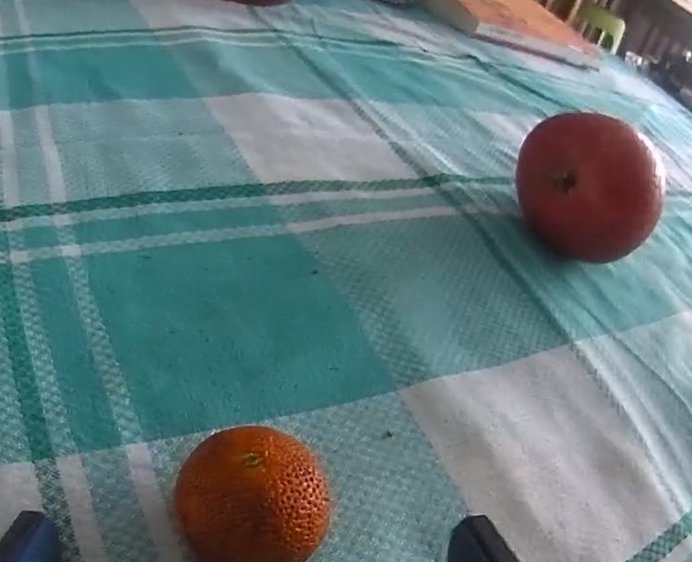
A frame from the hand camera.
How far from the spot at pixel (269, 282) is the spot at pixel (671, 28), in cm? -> 345.7 cm
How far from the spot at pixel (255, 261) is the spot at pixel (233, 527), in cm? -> 10.3 cm
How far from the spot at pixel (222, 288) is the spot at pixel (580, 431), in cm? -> 12.4 cm
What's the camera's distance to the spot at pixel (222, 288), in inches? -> 6.9 in
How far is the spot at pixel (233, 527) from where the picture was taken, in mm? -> 101 mm
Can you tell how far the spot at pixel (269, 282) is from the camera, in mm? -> 185 mm
